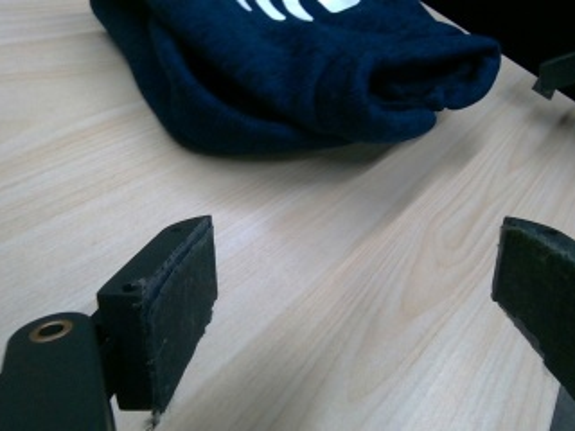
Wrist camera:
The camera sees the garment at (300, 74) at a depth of 6.5 inches.
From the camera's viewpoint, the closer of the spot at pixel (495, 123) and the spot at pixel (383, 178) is the spot at pixel (383, 178).
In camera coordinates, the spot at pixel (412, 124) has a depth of 7.0 inches.
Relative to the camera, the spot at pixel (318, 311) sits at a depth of 5.8 inches.
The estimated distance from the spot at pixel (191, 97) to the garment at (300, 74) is 1.8 inches.
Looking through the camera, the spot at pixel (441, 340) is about 6.0 inches away.
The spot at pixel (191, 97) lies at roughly 6.5 inches from the camera.
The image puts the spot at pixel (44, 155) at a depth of 6.3 inches.
